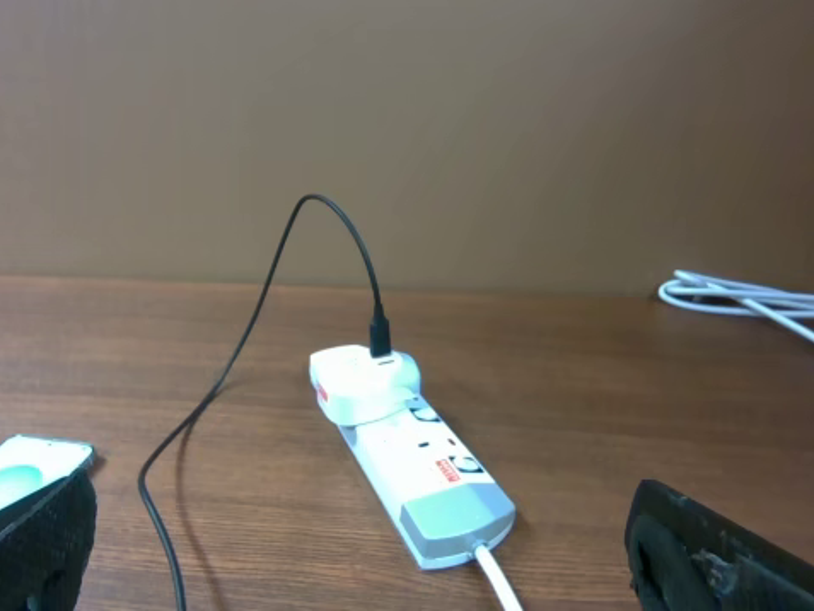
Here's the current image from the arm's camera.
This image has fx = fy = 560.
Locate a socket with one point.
(410, 449)

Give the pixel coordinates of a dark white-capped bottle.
not in frame

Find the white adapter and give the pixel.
(367, 381)

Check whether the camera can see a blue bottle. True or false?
false

